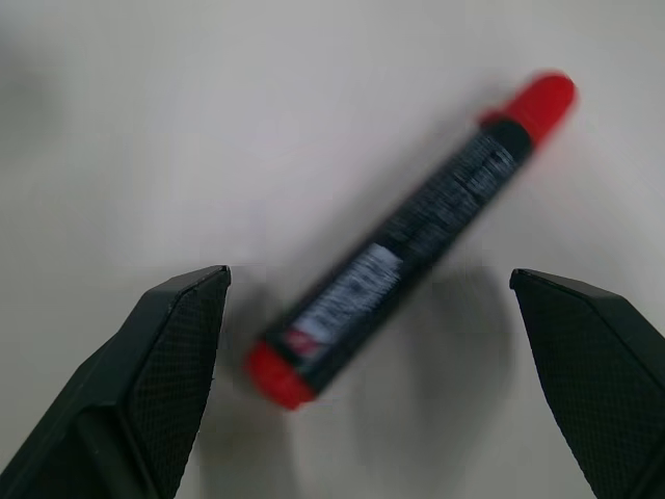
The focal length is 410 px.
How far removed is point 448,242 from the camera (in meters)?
0.102

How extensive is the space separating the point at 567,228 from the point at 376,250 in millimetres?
64

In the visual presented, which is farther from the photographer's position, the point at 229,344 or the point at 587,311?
the point at 229,344

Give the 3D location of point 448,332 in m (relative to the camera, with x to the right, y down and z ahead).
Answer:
(0.032, 0.022, 0.108)

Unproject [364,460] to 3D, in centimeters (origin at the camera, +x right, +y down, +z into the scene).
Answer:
(0.9, 5.0, 9.5)

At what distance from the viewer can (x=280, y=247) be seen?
0.108 m

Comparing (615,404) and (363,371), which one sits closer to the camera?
(615,404)

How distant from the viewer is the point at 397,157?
0.125 meters

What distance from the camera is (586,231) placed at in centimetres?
12.0

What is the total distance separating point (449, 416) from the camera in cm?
10.0

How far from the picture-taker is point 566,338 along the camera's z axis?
78 millimetres

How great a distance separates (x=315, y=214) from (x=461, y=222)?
1.52 inches

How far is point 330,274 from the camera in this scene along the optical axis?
0.095 m

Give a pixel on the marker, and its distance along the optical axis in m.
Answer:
[416,234], 0.099 m

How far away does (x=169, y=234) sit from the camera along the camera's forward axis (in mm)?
106

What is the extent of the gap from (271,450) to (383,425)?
0.027 meters

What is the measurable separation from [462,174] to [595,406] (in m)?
0.061
